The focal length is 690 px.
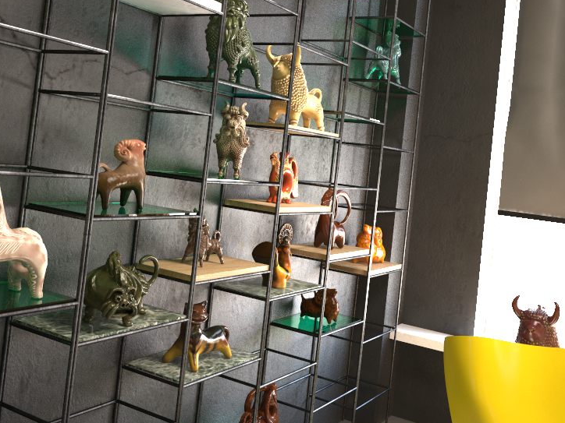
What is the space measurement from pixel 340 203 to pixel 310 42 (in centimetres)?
96

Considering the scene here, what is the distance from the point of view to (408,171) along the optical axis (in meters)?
4.18

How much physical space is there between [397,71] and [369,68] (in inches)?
8.8

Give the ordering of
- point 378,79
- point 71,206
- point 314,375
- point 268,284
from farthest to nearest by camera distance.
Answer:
1. point 378,79
2. point 314,375
3. point 268,284
4. point 71,206

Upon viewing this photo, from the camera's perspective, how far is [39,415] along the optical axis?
7.08 ft

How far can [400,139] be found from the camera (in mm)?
4044

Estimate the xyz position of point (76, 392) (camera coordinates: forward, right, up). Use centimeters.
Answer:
(228, -66, -58)

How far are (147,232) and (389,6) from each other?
7.71ft

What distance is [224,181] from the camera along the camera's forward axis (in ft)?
7.78

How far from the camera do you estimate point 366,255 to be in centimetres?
353

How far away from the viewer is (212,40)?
7.91 ft

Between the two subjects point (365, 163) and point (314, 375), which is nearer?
point (314, 375)

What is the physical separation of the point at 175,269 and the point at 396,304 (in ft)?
7.12

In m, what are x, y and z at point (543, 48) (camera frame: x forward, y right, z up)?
(3.92, 1.49, 0.93)

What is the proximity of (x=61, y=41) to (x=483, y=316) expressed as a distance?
3.36 m

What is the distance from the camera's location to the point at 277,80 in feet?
9.21

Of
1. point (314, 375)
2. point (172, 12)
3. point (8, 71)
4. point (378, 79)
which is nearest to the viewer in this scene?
point (8, 71)

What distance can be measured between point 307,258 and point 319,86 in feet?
2.88

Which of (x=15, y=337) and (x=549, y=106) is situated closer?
(x=15, y=337)

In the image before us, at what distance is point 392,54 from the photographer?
3.51m

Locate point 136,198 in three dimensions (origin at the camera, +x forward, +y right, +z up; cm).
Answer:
(213, -45, 4)

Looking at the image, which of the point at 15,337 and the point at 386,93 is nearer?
the point at 15,337

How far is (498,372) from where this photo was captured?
2732mm
